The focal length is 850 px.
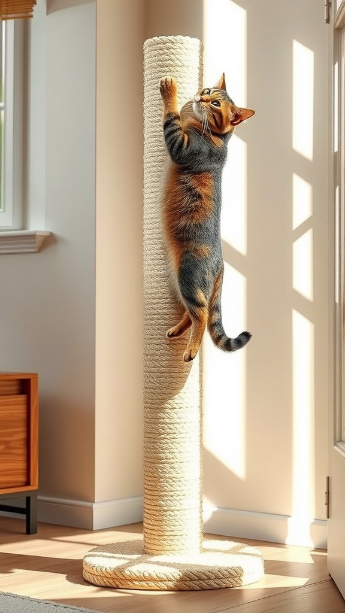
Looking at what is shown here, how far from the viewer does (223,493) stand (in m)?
2.79

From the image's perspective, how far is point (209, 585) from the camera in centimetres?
208

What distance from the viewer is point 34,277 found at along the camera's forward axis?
3035 mm

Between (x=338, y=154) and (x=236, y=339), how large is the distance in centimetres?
54

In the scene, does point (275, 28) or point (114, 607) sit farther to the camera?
point (275, 28)

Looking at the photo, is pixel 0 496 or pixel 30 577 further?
pixel 0 496

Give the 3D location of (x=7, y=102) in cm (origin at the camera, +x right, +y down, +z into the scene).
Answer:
(-60, -75, 312)

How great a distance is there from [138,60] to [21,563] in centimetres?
176

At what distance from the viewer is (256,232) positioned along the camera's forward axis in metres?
2.73

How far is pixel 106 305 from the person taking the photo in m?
2.90

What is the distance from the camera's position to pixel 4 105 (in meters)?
3.14

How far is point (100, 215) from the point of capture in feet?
9.47

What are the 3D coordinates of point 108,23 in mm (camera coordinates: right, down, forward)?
(-219, -972, 2930)

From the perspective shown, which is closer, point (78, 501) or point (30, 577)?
point (30, 577)

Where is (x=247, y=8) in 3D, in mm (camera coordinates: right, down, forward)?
(244, -968, 2771)

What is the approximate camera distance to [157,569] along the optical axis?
6.85 feet

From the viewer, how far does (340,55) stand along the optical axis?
2176 mm

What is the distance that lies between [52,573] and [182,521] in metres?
0.37

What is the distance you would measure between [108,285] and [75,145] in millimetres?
496

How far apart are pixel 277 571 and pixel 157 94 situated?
1321mm

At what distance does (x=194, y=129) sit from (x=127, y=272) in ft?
2.98
